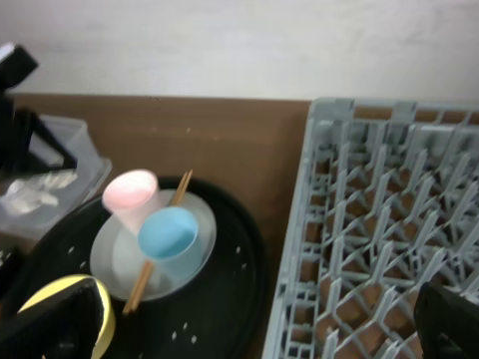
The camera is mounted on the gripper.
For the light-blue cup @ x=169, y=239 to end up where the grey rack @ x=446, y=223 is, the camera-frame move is 38.3 cm right, 2.0 cm up and 0.8 cm forward.
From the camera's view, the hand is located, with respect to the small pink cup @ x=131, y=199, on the right.
